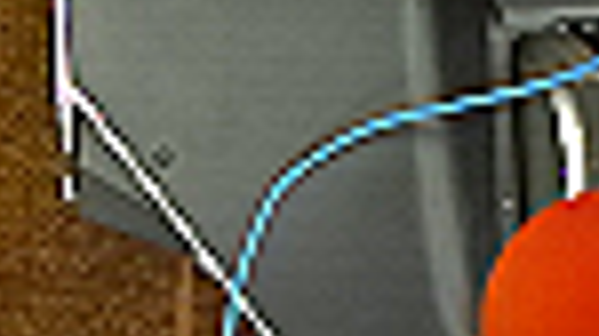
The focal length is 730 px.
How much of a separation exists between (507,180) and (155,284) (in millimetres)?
417

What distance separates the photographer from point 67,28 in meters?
0.388

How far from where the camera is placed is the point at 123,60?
39.3cm

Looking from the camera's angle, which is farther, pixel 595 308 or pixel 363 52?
pixel 363 52

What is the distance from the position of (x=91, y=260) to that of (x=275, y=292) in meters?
0.356

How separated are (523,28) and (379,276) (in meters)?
0.178

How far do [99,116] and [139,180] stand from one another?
0.039 m

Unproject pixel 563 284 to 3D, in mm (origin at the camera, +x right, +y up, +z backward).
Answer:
(50, -22, -135)

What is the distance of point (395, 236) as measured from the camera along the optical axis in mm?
402

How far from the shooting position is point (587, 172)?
0.331 metres

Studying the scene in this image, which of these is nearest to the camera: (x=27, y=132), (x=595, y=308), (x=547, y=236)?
(x=595, y=308)

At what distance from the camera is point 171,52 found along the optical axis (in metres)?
0.395

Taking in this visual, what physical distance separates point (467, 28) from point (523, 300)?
286 millimetres

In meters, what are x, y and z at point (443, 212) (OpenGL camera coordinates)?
(0.080, -0.024, -0.401)

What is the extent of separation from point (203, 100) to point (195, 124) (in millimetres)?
14

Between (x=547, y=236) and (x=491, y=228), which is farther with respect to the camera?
(x=491, y=228)

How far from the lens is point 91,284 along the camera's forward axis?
0.710 m

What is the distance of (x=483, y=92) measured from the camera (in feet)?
1.317

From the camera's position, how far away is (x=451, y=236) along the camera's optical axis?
0.401 m

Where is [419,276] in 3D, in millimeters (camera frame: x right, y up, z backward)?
(67, -59, -404)

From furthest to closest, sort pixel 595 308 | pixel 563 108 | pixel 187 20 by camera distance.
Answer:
pixel 187 20
pixel 563 108
pixel 595 308

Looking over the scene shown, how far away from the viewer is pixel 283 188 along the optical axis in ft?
1.290

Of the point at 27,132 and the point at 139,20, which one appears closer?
the point at 139,20
